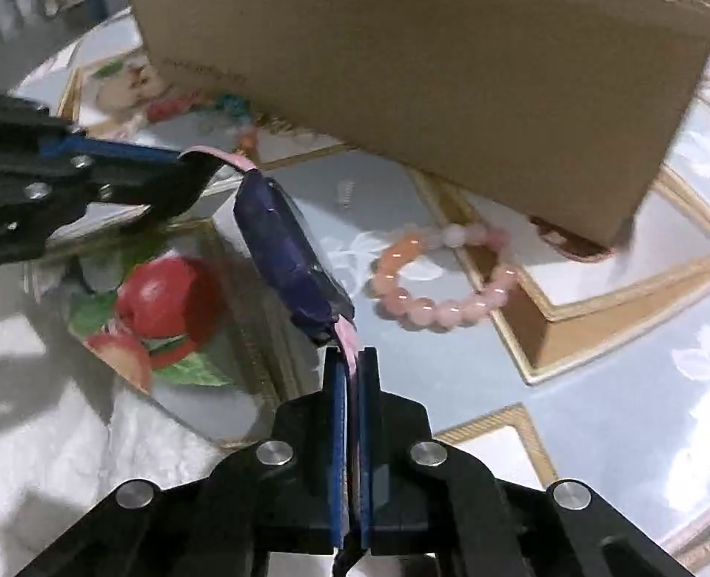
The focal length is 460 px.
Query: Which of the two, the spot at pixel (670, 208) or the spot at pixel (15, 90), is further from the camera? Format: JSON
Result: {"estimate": "spot at pixel (15, 90)"}
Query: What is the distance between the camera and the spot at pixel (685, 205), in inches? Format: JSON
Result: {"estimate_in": 7.2}
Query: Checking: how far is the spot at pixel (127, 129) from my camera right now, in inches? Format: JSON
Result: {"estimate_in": 9.6}
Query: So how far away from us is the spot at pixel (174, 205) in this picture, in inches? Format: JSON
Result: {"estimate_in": 7.0}
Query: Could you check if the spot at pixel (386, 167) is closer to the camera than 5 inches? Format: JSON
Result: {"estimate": false}
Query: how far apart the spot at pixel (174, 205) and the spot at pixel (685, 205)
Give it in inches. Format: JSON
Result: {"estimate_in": 9.5}
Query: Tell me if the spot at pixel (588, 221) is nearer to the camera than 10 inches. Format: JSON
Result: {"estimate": true}
